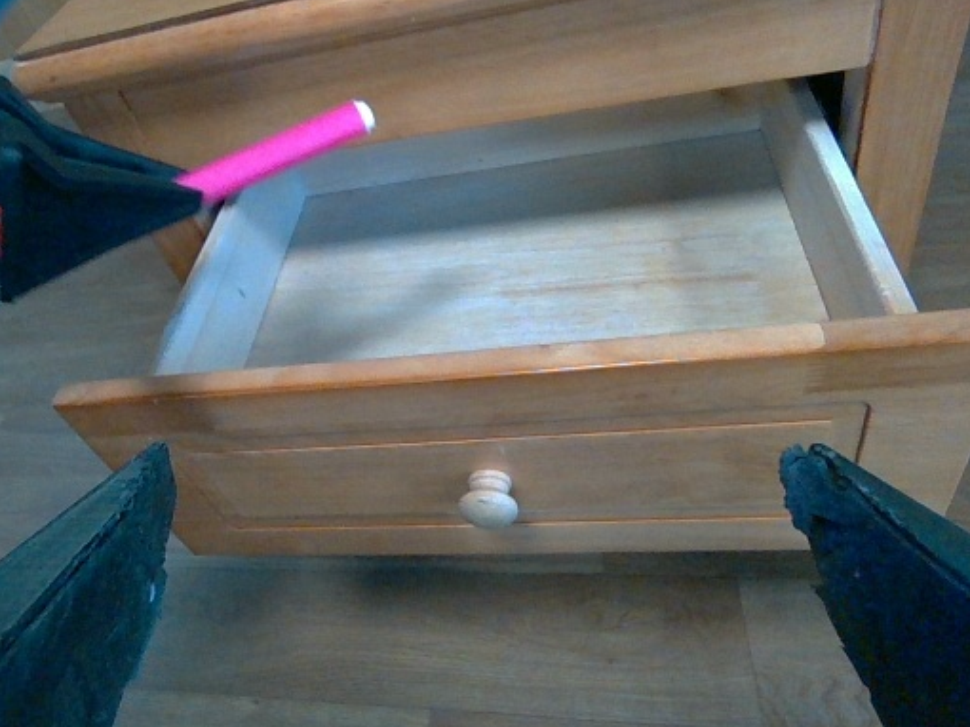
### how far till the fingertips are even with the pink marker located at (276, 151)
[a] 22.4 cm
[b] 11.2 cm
[a] 22.4 cm

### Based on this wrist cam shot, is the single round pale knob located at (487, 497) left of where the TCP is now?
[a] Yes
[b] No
[b] No

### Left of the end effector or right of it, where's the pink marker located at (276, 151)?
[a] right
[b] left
[b] left

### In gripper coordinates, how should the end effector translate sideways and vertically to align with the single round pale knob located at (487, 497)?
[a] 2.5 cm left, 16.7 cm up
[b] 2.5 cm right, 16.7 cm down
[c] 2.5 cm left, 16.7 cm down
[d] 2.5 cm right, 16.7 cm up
[b] 2.5 cm right, 16.7 cm down

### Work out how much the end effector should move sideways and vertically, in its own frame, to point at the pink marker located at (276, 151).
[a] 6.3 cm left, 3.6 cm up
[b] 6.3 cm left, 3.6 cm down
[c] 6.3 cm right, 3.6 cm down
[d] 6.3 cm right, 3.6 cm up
[b] 6.3 cm left, 3.6 cm down

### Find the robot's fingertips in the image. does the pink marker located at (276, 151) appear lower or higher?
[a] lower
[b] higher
[b] higher

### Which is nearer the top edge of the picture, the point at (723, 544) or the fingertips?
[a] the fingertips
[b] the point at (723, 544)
[a] the fingertips

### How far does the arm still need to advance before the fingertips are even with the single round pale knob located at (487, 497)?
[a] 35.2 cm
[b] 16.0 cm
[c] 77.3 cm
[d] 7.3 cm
[b] 16.0 cm

